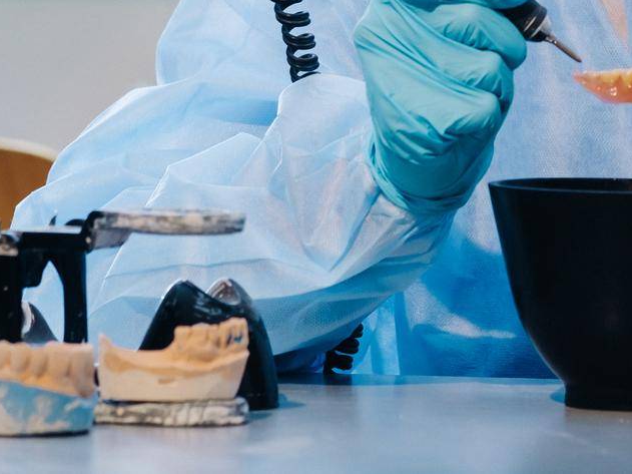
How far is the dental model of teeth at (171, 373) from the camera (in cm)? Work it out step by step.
Endpoints: (97, 372), (244, 372)
Actual size: about 5.2 cm
Size in pixels = 244 - 97 = 147 px
Focal length: about 3700 px
Depth = focal length * actual size / size in pixels = 3700 * 5.2 / 147 = 130.9 cm
